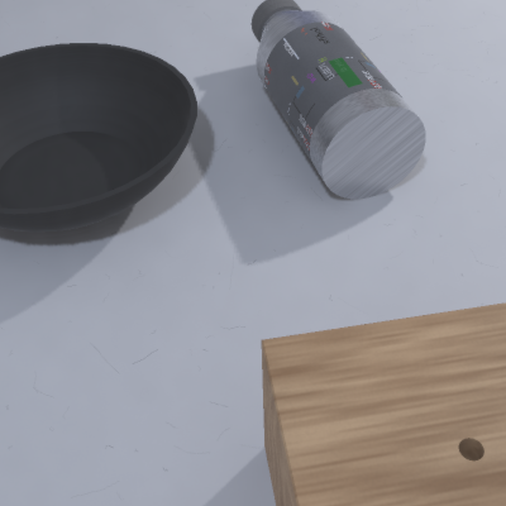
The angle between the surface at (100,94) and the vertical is 40 degrees.
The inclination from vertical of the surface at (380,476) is 90 degrees.
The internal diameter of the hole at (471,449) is 0.6 centimetres.
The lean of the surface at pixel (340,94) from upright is 67 degrees.
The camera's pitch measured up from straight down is 44 degrees.
